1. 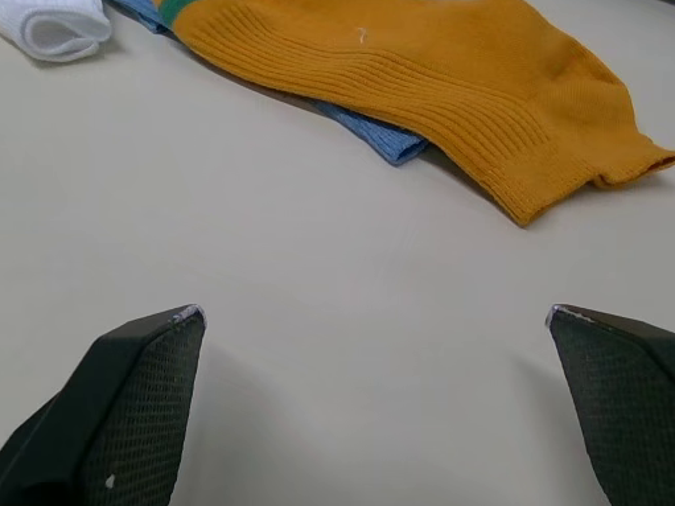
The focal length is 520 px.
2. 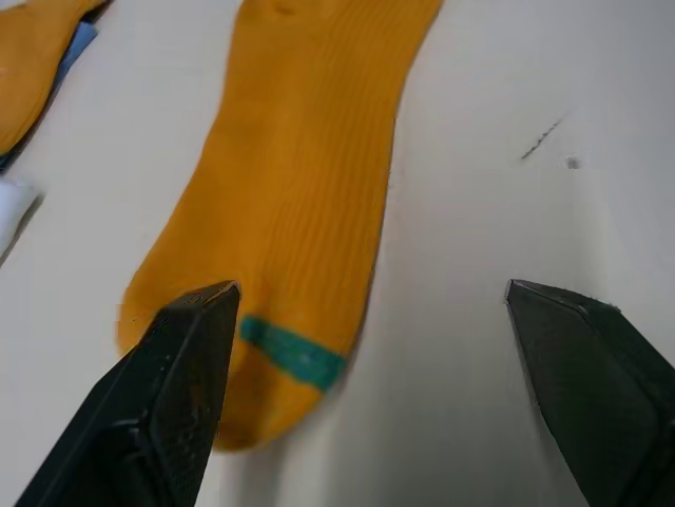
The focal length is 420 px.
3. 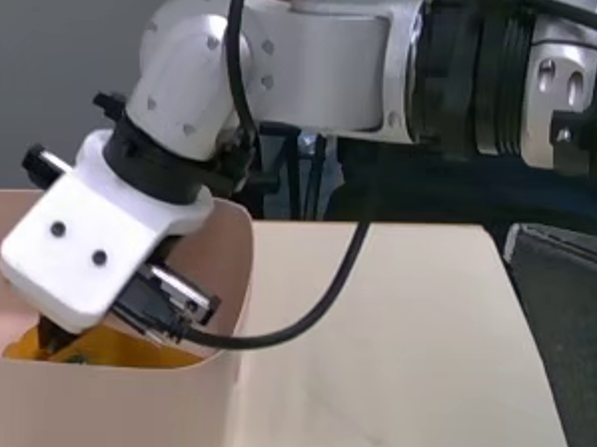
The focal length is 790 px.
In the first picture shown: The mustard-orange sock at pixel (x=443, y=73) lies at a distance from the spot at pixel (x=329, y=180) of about 6.6 cm.
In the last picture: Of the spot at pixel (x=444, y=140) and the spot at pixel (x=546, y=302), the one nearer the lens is the spot at pixel (x=546, y=302).
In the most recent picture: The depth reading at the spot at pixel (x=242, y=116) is 29.3 cm.
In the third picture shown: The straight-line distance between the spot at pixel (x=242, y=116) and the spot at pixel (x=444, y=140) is 7.2 cm.
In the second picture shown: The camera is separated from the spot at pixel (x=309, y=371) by 9.8 cm.
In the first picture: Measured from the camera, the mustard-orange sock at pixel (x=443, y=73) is 19.3 cm away.
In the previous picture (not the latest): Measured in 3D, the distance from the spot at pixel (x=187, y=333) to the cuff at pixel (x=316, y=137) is 7.7 cm.
